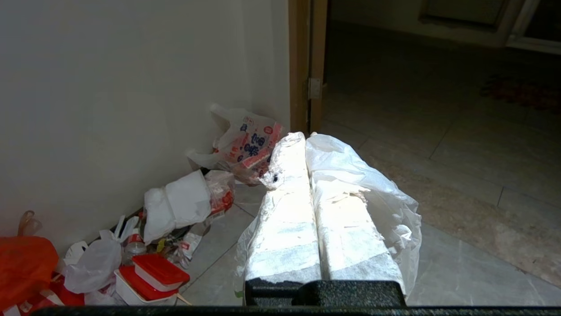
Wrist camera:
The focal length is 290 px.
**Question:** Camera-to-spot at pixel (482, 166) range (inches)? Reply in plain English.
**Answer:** It's 50.2 inches away.

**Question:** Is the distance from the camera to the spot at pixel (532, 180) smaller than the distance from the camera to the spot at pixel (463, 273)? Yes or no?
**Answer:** No.

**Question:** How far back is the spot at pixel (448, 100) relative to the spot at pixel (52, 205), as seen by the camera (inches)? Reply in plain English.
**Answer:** About 35.7 inches.

